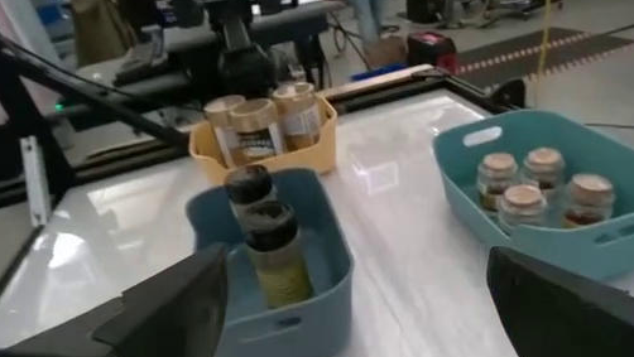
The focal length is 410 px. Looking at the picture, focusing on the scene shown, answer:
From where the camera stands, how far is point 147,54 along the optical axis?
115.9 cm

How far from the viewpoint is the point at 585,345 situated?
0.234 ft

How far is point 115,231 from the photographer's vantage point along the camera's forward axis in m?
0.570

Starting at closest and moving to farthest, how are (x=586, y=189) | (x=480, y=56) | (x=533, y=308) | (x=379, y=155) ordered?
(x=533, y=308) < (x=586, y=189) < (x=379, y=155) < (x=480, y=56)

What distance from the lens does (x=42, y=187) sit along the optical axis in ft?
2.144

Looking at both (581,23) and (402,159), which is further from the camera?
(581,23)

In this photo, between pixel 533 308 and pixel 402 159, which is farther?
pixel 402 159

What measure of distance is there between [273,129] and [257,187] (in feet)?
0.629

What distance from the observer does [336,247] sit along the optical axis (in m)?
0.366

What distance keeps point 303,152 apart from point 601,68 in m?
3.209

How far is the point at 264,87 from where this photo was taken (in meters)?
0.715

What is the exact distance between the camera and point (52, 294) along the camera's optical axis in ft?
1.545

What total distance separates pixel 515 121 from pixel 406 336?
290 mm

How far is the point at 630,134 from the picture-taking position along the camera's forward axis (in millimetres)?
2094

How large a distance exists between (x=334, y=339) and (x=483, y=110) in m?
0.510

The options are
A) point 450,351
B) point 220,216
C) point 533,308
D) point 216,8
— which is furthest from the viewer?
point 216,8

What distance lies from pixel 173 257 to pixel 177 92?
2.059 ft

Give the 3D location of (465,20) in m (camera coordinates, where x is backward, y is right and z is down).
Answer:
(-4.367, 1.584, -1.681)

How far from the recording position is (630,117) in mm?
2225

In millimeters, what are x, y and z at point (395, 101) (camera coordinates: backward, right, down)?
(-802, 155, -150)

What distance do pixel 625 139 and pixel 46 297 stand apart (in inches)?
99.12

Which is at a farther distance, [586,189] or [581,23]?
[581,23]

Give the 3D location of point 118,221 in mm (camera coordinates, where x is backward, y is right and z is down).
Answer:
(-595, -289, 63)
